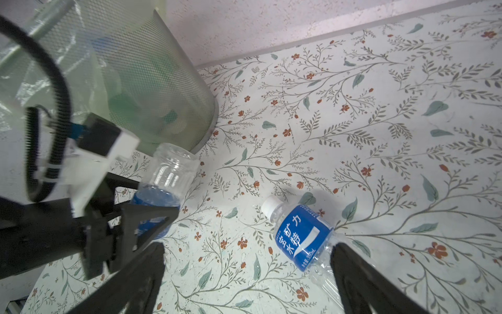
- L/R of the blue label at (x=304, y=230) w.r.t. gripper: right
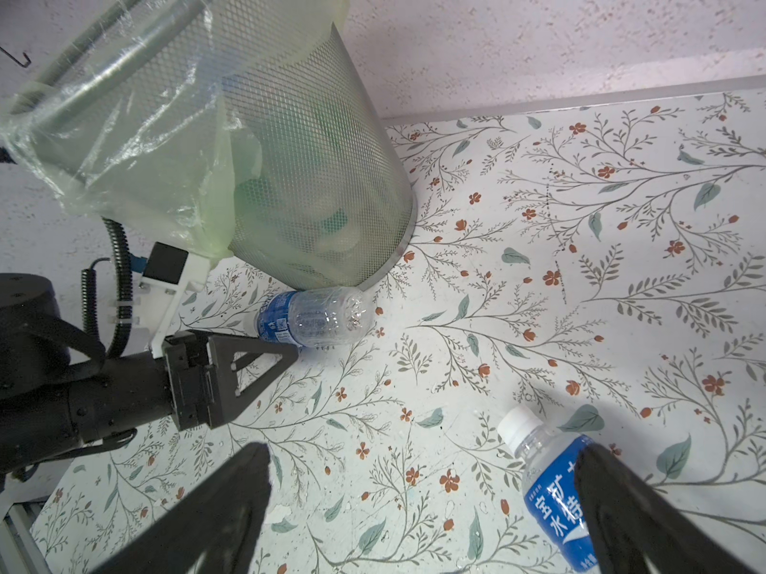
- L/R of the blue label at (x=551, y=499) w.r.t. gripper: right
